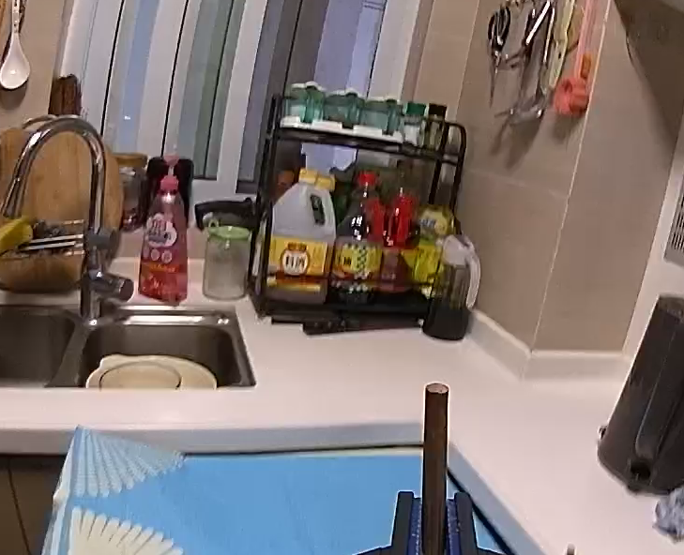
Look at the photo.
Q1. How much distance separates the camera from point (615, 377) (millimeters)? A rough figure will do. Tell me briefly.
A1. Point (615, 377) is at a depth of 1001 mm.

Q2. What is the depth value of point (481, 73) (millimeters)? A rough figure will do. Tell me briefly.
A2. Point (481, 73) is at a depth of 1168 mm.

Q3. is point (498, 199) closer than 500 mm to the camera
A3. No.

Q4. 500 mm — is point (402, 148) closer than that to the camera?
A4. No.

